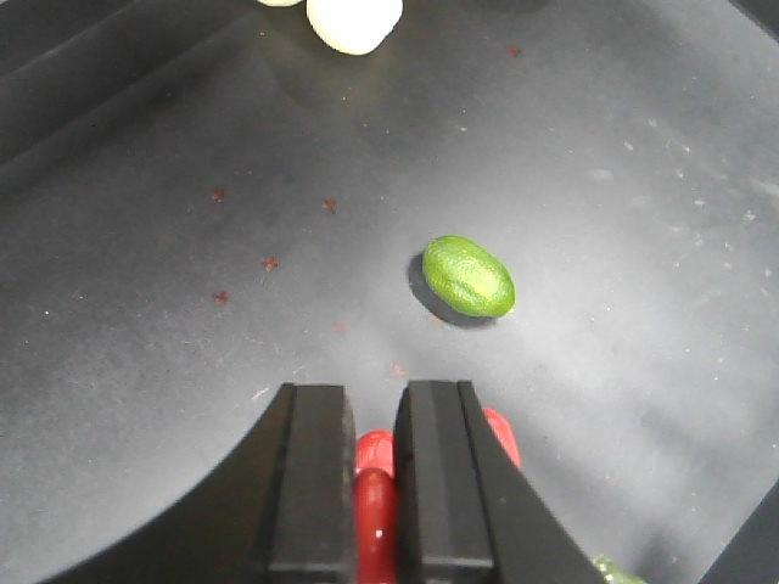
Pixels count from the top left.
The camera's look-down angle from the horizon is 72 degrees.
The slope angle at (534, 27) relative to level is 0 degrees.
